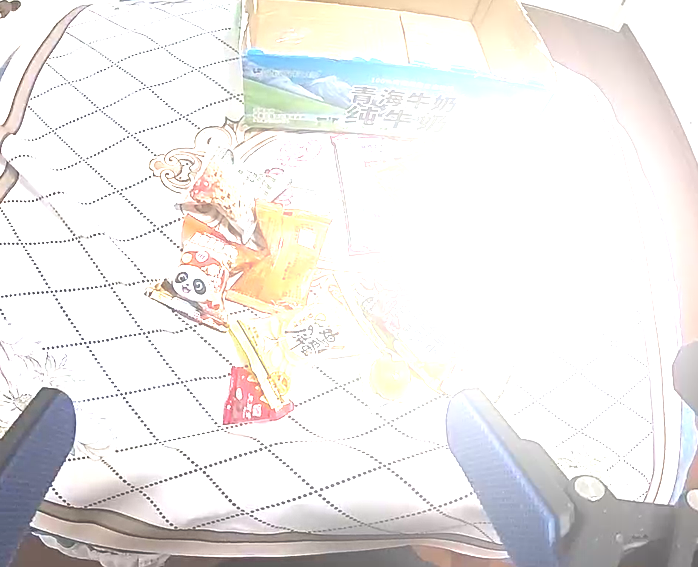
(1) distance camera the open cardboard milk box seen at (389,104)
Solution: 38.5 centimeters.
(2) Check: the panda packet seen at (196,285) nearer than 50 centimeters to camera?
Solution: Yes.
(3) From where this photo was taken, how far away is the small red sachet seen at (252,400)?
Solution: 36.5 centimeters.
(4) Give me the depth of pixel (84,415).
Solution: 33.6 centimeters.
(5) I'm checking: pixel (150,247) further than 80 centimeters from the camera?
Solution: No.
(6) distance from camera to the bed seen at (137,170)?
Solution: 40.6 centimeters.
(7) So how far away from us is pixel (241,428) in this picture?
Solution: 36.2 centimeters.
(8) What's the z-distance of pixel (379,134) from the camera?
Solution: 42.6 centimeters.
